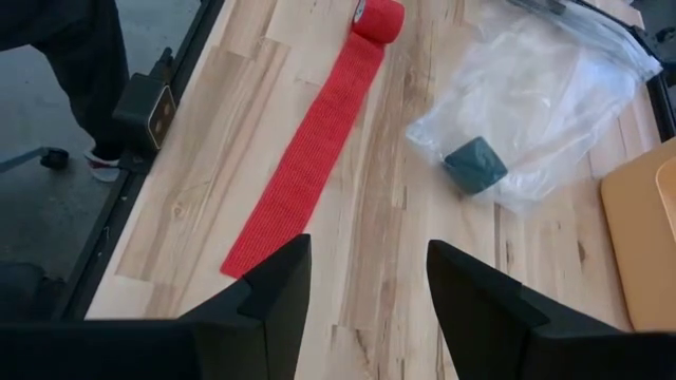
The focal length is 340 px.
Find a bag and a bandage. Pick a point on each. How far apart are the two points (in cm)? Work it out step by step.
Bag: pixel (528, 106), depth: about 49.5 cm
Bandage: pixel (312, 148), depth: about 35.2 cm
Difference across the image: about 31.5 cm
Depth difference = 49.5 - 35.2 = 14.3 cm
Distance = sqrt(difference across the image^2 + depth difference^2) = sqrt(31.5^2 + 14.3^2) = 34.6 cm
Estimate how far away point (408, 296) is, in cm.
33.3
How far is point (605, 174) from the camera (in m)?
0.501
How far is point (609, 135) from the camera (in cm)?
53.9
